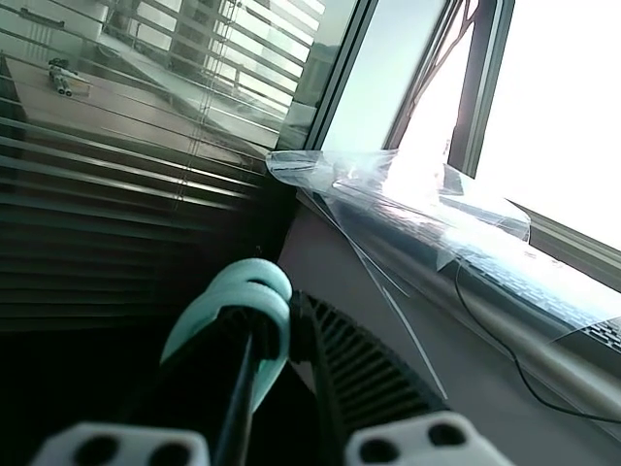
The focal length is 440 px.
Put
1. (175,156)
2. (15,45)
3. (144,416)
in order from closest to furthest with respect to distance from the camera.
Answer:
(144,416) → (15,45) → (175,156)

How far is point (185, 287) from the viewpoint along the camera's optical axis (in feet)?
2.32

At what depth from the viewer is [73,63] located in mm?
487

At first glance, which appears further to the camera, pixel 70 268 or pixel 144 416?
pixel 70 268

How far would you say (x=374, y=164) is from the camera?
0.66m

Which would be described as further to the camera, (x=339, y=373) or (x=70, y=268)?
(x=70, y=268)

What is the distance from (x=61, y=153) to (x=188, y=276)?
0.26m

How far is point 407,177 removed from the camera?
646 millimetres

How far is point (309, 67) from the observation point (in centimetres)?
64.2

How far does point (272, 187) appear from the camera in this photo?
0.71 m

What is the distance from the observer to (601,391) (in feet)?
1.19

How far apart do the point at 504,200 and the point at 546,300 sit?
0.20 metres

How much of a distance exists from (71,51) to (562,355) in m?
0.58

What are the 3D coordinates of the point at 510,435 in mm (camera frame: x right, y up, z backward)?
(185, -198, -430)

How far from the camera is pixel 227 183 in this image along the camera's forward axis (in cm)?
66.4

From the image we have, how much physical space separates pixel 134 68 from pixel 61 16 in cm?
8.8

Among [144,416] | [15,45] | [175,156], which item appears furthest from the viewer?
[175,156]

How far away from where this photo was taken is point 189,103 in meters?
0.58

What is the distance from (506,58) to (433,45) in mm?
172

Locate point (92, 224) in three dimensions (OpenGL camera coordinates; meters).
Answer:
(-0.302, 0.011, -0.579)

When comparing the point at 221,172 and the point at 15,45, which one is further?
the point at 221,172

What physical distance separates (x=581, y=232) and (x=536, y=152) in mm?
162

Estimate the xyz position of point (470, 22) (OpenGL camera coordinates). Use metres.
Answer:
(0.265, 0.375, -0.783)
